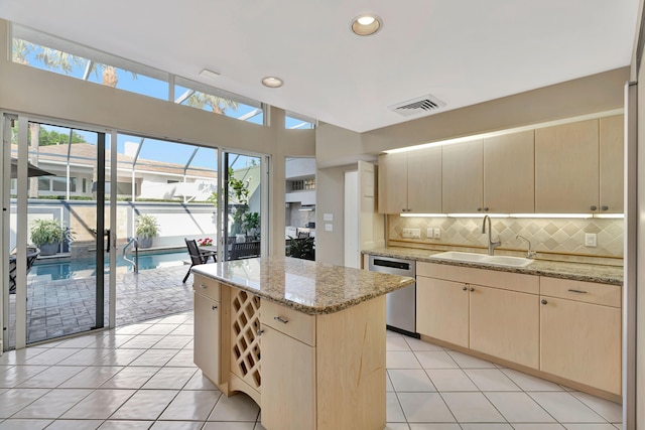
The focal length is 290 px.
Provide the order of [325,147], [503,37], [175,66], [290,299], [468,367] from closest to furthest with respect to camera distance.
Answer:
[290,299] < [503,37] < [175,66] < [468,367] < [325,147]

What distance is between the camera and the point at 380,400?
1.74m

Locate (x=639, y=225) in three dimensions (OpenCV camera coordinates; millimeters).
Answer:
(1583, 50, 1457)

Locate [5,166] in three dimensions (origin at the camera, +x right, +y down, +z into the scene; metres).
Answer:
(-2.95, -0.45, 2.71)

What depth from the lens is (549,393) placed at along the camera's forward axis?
85.4 inches

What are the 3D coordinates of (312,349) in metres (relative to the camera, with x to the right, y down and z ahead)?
(-0.05, 0.65, 1.41)

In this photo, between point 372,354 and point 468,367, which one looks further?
point 468,367

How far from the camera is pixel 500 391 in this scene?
7.20 feet

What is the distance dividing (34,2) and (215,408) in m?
2.57

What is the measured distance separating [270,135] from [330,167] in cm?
109

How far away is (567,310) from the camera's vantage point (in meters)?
2.16

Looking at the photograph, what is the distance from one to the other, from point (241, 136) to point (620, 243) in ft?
14.4

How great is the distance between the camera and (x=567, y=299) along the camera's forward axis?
2.17 m

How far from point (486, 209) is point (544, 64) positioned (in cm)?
129

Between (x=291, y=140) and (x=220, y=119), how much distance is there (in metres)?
1.18

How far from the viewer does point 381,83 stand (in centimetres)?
239

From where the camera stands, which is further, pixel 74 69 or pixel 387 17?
pixel 74 69

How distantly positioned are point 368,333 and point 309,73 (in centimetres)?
190

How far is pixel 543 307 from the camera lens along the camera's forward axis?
2.27 meters

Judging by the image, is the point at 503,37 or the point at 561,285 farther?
the point at 561,285

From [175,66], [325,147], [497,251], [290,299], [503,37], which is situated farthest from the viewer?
[325,147]

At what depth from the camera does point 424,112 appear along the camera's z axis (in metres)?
3.00

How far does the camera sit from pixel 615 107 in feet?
7.09
